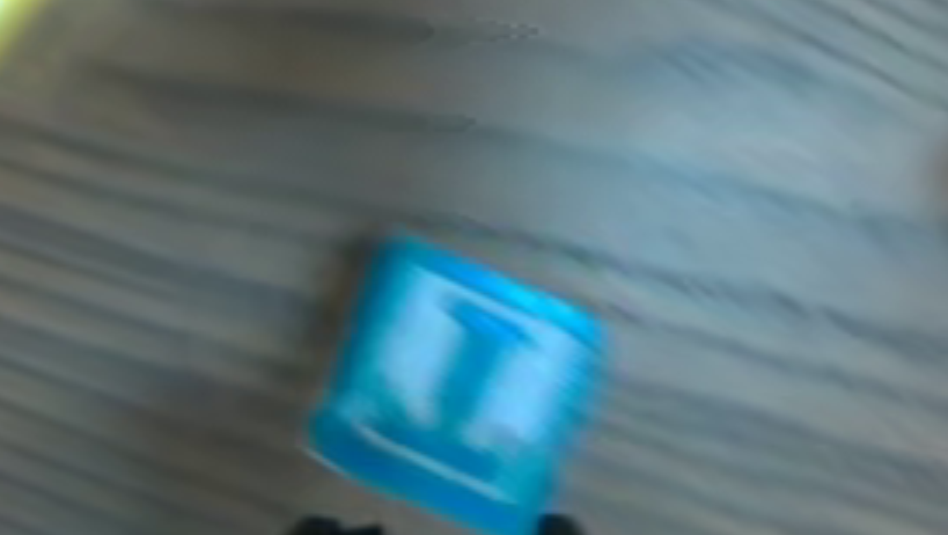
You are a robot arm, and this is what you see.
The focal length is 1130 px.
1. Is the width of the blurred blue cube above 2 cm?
yes
